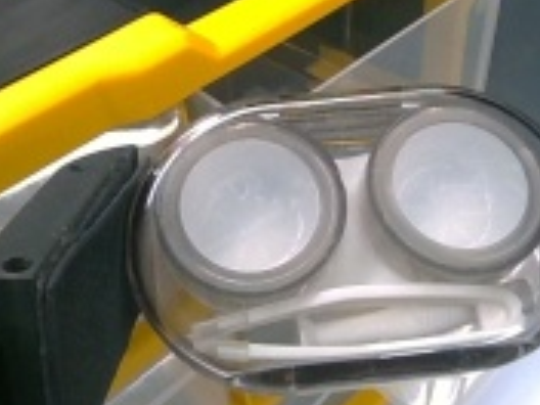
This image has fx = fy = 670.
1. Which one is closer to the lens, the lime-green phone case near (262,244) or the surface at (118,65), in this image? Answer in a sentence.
I can't spot any lime-green phone case.
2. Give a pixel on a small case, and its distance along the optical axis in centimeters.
(360,228), 9.0 centimeters
